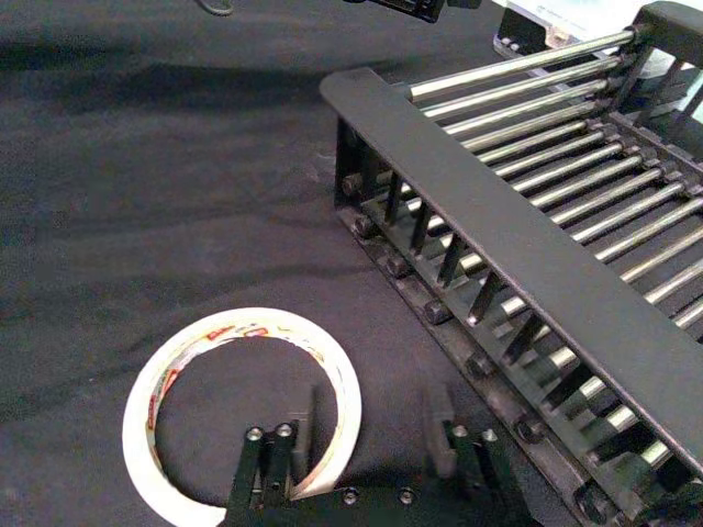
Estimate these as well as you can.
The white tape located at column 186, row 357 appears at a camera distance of 19 cm.
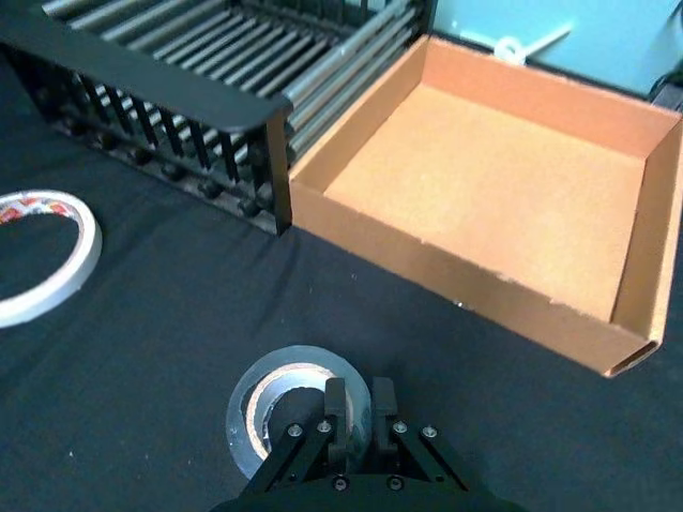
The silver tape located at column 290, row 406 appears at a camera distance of 20 cm.
